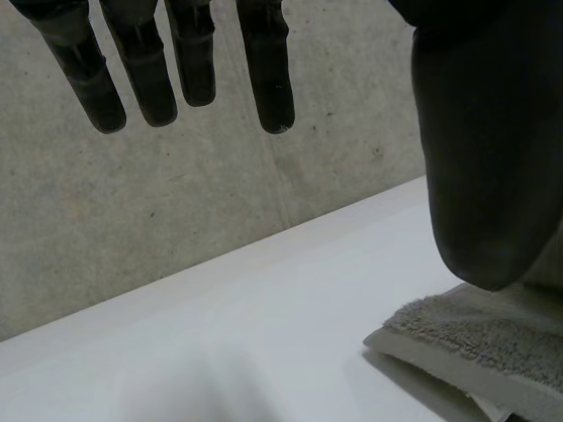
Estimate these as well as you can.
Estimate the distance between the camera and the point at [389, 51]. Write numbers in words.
Seventy-five centimetres
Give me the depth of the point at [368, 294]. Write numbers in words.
Thirty-six centimetres
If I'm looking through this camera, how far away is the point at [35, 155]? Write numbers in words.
Fifty-four centimetres
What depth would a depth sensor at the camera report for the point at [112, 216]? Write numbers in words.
Fifty-nine centimetres
